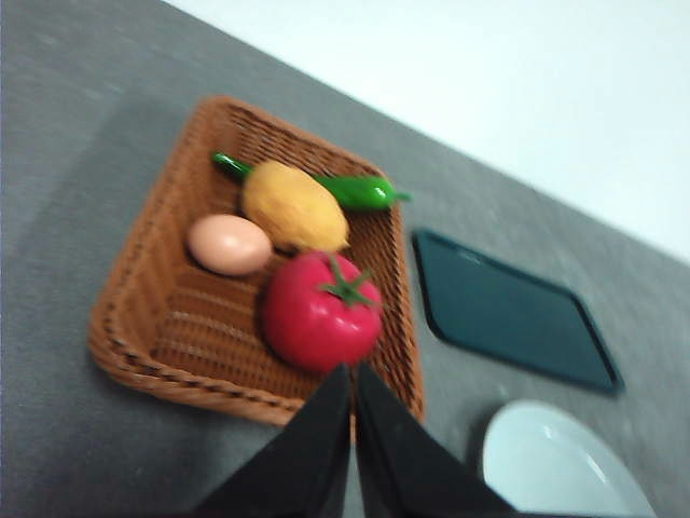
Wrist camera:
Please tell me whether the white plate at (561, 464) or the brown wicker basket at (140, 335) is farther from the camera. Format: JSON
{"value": "white plate"}
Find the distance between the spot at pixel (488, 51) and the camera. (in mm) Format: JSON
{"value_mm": 711}
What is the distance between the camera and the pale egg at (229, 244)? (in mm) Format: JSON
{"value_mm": 337}
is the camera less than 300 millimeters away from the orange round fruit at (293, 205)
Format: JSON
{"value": false}
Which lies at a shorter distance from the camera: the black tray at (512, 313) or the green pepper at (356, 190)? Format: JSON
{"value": "green pepper"}
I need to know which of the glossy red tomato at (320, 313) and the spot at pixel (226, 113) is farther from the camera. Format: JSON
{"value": "spot at pixel (226, 113)"}
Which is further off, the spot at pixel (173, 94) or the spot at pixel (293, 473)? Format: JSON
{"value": "spot at pixel (173, 94)"}
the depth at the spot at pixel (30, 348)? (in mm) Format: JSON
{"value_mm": 272}
